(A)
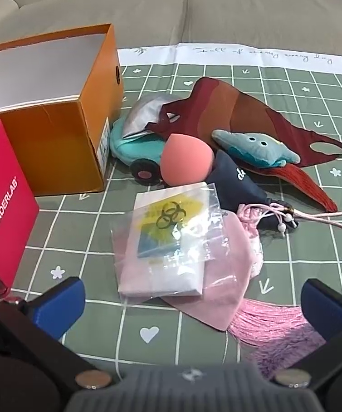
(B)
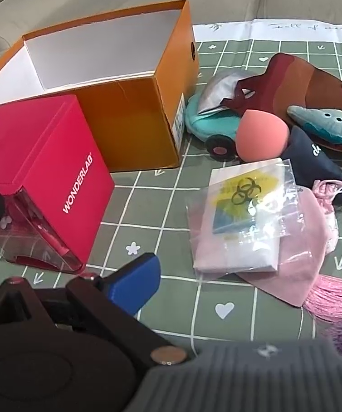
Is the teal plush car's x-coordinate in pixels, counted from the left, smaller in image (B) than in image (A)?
no
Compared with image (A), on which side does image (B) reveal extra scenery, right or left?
left
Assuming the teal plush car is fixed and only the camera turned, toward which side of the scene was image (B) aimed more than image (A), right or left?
left
